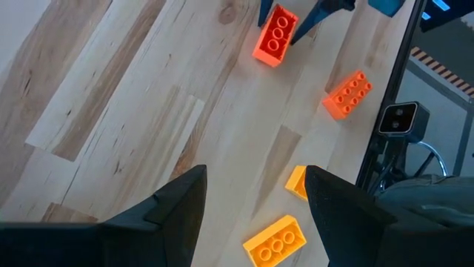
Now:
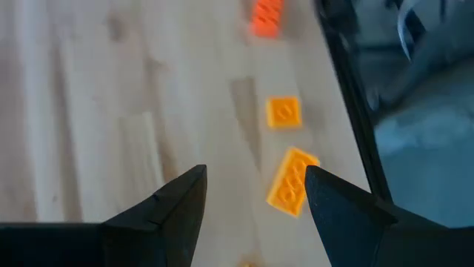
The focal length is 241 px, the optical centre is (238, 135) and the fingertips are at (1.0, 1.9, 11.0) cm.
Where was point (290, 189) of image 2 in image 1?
[270, 250]
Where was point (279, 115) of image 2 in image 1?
[302, 185]
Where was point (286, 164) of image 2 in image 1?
[279, 227]
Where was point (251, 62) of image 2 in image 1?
[307, 125]
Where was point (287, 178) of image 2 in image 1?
[273, 240]
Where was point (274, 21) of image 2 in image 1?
[346, 108]
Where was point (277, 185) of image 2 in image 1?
[259, 239]
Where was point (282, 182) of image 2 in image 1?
[265, 240]
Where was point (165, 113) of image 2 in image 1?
[215, 113]
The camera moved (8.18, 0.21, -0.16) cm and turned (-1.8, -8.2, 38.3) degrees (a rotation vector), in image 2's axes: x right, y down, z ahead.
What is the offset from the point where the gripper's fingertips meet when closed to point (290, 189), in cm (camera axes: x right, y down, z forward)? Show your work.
Match in image 1: (270, 250)
Lens distortion: small
Corrected for the turn = (270, 250) rotated by (1.8, 8.2, -38.3) degrees = (368, 190)
Disparity in x = 368 - 290 = 78 px
Pixels from centre = 368 - 238 = 130 px
Depth = (focal length · move right - pixels from centre · move ahead) / disparity = (241 · 8.18 - 130 · (-0.16)) / 78 = (1971.38 - (-20.8)) / 78 = 1992.18 / 78 = 25.5 cm
Right of the camera = (x - centre x) · depth / focal length = (290 - 238) · 25.5 / 241 = 5.5 cm
Down from the camera = (y - centre y) · depth / focal length = (189 - 135) · 25.5 / 241 = 5.7 cm
Offset = (right, down, depth) - fingertips = (5.5, 5.7, 25.5) - (1.0, 1.9, 11.0) = (4.5, 3.8, 14.5) cm
If I closed now, would that point be between the fingertips? no
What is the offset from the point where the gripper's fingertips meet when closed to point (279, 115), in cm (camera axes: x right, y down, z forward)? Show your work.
Match in image 1: (302, 185)
Lens distortion: small
Corrected for the turn = (302, 185) rotated by (1.8, 8.2, -38.3) degrees = (354, 116)
Disparity in x = 354 - 279 = 75 px
Pixels from centre = 354 - 238 = 116 px
Depth = (focal length · move right - pixels from centre · move ahead) / disparity = (241 · 8.18 - 116 · (-0.16)) / 75 = (1971.38 - (-18.56)) / 75 = 1989.94 / 75 = 26.5 cm
Right of the camera = (x - centre x) · depth / focal length = (279 - 238) · 26.5 / 241 = 4.5 cm
Down from the camera = (y - centre y) · depth / focal length = (115 - 135) · 26.5 / 241 = -2.2 cm
Offset = (right, down, depth) - fingertips = (4.5, -2.2, 26.5) - (1.0, 1.9, 11.0) = (3.5, -4.1, 15.5) cm
If I closed now, would that point be between the fingertips? no
